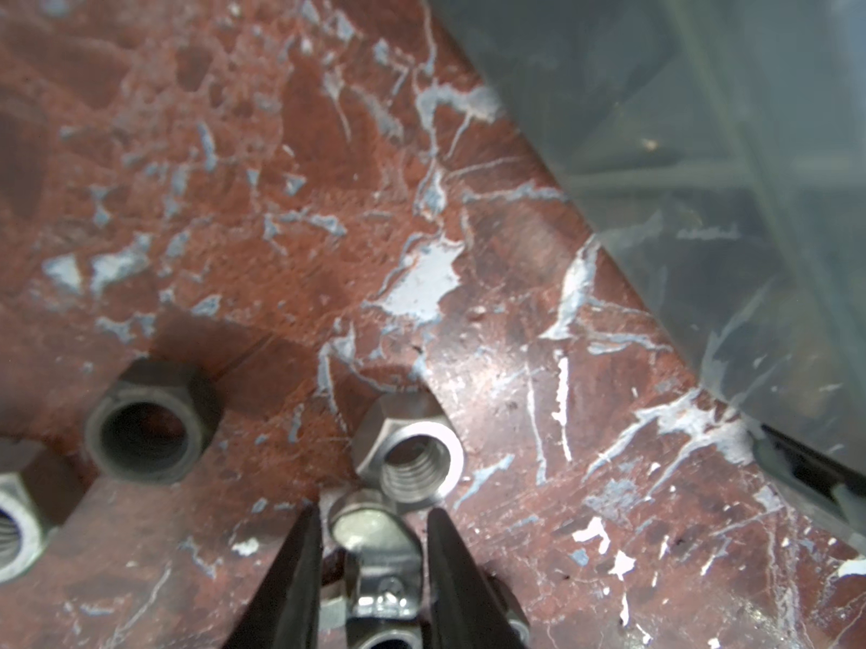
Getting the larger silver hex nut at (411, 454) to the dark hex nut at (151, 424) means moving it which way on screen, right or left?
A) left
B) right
A
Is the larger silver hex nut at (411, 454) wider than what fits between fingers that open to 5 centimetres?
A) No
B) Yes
A
